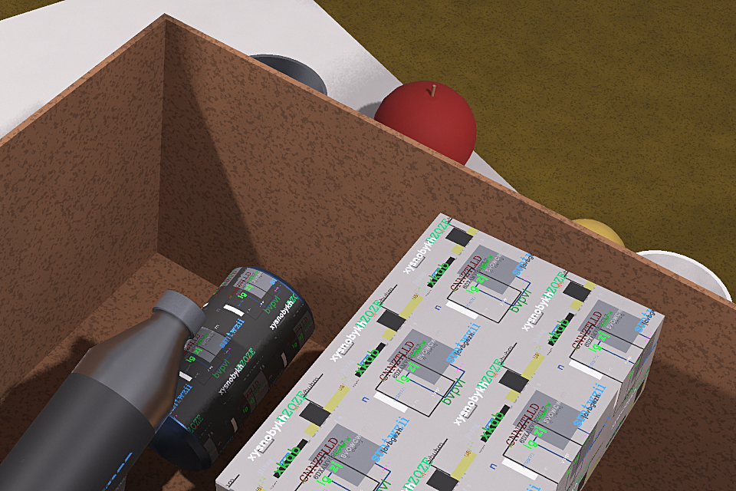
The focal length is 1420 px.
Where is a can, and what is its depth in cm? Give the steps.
Pixel: (232, 364)
Endpoints: (156, 453), (286, 282)
Apparent size = √((286 − 156)² + (453 − 282)²) = 215 px
Physical size ≈ 13.4 cm
Distance = focal length × physical size / apparent size = 1420 × 13.4 / 215 = 88.5 cm
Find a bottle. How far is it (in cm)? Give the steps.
Pixel: (106, 406)
Endpoints: (69, 374), (151, 438)
Apparent size = √((151 − 69)² + (438 − 374)²) = 104 px
Physical size ≈ 5.9 cm
Distance = focal length × physical size / apparent size = 1420 × 5.9 / 104 = 80.6 cm
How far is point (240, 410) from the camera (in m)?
0.867
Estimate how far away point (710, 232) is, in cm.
242.8
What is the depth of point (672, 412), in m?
0.862
